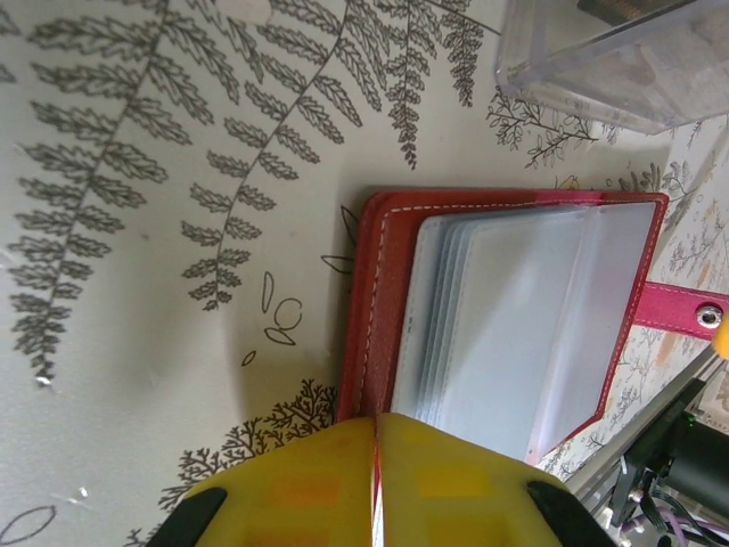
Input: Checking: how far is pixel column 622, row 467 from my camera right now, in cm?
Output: The camera is 32.9 centimeters from pixel column 622, row 467.
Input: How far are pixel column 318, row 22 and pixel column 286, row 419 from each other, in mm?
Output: Roughly 69 millimeters in a straight line.
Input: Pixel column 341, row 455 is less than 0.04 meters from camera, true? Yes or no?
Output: no
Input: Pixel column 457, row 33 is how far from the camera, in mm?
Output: Pixel column 457, row 33 sits about 84 millimeters away.
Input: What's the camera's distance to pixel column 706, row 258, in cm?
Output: 30.2 centimeters or so.
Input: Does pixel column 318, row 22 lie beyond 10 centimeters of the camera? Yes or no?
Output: no
